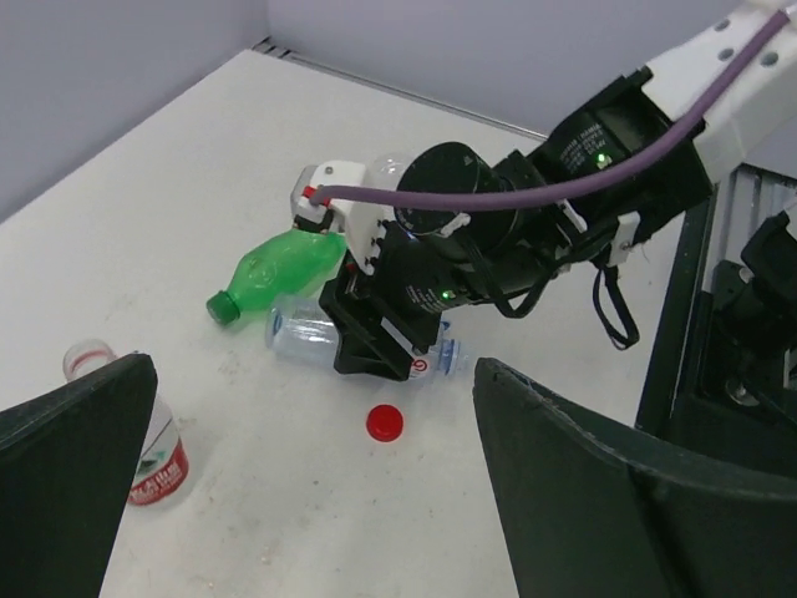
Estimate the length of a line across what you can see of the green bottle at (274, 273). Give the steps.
Real size ≈ 5.5 cm
Endpoints: (260, 245), (285, 293)
Size in pixels = √((285 - 260)² + (293 - 245)²) = 54 px
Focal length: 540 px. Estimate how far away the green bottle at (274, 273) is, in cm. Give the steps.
Depth = focal length · real size / size in pixels = 540 · 5.5 / 54 = 55.0 cm
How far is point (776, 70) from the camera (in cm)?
25.6
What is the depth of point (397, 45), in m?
0.84
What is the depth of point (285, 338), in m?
0.51
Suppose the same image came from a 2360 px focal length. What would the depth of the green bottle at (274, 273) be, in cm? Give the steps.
Depth = focal length · real size / size in pixels = 2360 · 5.5 / 54 = 240.4 cm
